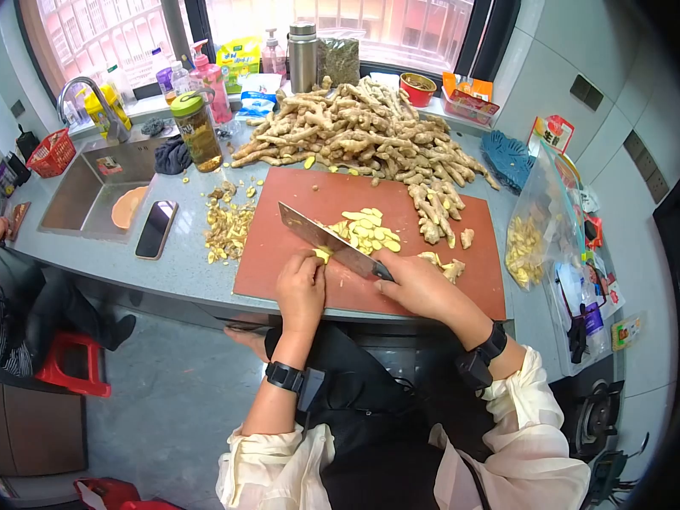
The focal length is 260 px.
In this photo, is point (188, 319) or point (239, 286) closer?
point (239, 286)

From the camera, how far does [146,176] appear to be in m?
0.78

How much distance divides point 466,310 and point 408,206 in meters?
0.29

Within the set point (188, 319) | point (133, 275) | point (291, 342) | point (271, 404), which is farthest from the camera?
point (188, 319)

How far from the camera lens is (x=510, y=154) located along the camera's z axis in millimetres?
695

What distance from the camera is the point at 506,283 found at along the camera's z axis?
1.619 feet

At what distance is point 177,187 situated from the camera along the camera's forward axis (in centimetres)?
53.3

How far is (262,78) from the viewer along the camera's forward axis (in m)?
0.64

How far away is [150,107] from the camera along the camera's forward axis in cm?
69.6

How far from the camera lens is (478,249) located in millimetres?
505

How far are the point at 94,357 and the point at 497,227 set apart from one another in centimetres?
184.2

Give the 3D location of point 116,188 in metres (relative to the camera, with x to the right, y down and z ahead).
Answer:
(-0.936, -0.281, 0.773)

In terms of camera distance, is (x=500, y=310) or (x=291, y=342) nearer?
(x=291, y=342)

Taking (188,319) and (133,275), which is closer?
(133,275)

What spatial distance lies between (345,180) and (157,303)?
118.1 centimetres

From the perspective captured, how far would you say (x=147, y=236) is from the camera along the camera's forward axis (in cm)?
45.7

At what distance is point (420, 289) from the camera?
31.7cm

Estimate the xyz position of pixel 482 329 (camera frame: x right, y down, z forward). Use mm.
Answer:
(189, 97, 296)

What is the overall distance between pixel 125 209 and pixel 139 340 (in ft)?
2.65

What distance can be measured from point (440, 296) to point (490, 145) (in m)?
0.66

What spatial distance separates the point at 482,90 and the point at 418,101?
0.30 m

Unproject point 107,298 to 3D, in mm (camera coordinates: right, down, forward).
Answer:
(-1278, 259, 1002)

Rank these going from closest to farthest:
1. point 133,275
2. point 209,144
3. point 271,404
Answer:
point 271,404 → point 133,275 → point 209,144
